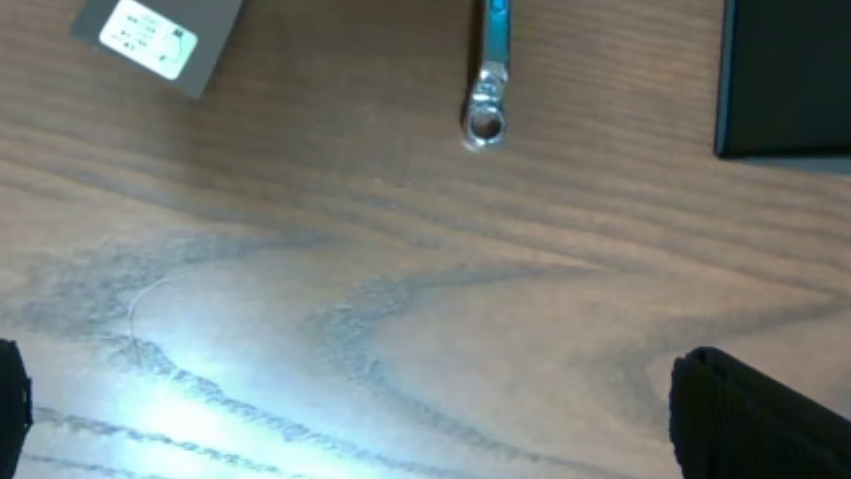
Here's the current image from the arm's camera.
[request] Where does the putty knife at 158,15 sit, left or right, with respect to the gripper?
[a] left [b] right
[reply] [a]
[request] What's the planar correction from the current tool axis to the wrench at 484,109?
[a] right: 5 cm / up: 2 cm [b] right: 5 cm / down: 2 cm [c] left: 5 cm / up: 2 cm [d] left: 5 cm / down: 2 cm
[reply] [b]
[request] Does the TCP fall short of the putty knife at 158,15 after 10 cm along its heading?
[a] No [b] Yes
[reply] [b]
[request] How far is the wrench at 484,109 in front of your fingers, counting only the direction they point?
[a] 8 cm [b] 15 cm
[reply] [b]
